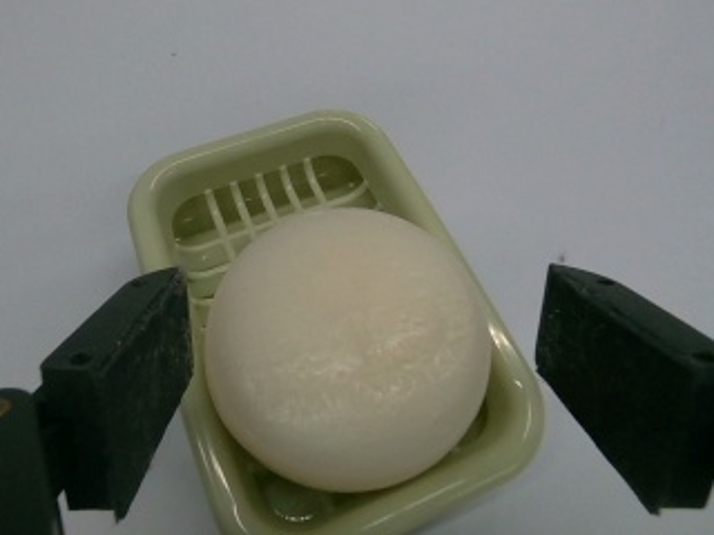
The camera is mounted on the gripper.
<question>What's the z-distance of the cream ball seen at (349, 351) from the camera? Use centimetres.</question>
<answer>10.3 centimetres</answer>
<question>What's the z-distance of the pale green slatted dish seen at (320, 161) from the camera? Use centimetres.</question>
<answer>16.8 centimetres</answer>
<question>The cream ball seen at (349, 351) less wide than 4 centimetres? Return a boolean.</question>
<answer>false</answer>
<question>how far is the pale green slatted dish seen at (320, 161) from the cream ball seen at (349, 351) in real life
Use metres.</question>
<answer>0.085 metres</answer>
